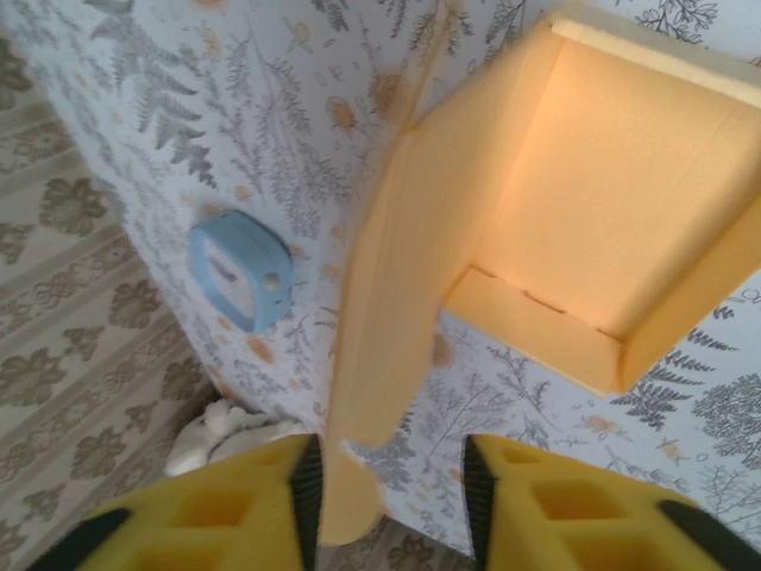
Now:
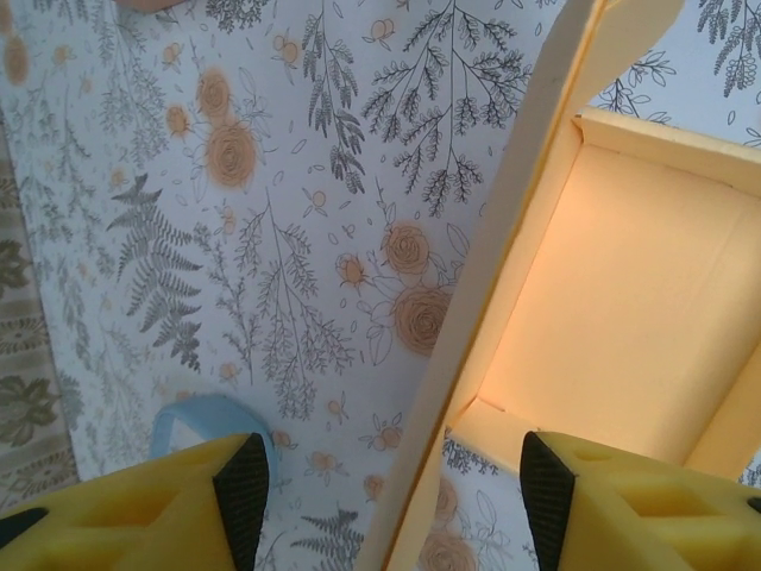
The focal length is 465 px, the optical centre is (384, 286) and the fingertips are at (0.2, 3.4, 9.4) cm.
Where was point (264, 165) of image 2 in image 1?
out of view
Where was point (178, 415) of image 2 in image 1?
[206, 237]
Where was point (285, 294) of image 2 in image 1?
[282, 130]
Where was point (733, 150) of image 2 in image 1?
[705, 81]
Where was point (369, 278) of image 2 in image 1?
[359, 125]
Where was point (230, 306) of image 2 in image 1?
[232, 135]
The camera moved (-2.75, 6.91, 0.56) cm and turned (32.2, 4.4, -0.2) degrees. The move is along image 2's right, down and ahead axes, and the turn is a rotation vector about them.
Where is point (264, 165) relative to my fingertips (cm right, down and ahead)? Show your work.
Same point in image 1: out of view, so can't triangulate
Depth by eye ≈ 29.9 cm
Right of the camera = (x - centre x) · depth / focal length = (264 - 384) · 29.9 / 465 = -7.7 cm
Down from the camera = (y - centre y) · depth / focal length = (165 - 286) · 29.9 / 465 = -7.8 cm
Offset = (right, down, depth) - fingertips = (-7.7, -7.8, 29.9) - (0.2, 3.4, 9.4) = (-7.9, -11.2, 20.5) cm
If I closed now, would that point be between the fingertips? no
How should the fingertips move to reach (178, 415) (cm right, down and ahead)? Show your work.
Same point in image 1: (206, 237)
Lens distortion: small
Corrected for the turn = (206, 237) rotated by (-32.2, -4.4, 0.2) degrees = (140, 517)
Disparity in y = 517 - 415 = 102 px
Pixels from centre = 517 - 286 = 231 px
Depth = (focal length · move down - pixels from centre · move ahead) / disparity = (465 · 6.91 - 231 · 0.56) / 102 = (3213.15 - 129.36) / 102 = 3083.79 / 102 = 30.2 cm
Right of the camera ≈ -13.5 cm
Down from the camera ≈ 8.5 cm
Offset = (right, down, depth) - fingertips = (-13.5, 8.5, 30.2) - (0.2, 3.4, 9.4) = (-13.7, 5.1, 20.8) cm
If I closed now, would that point be between the fingertips? no
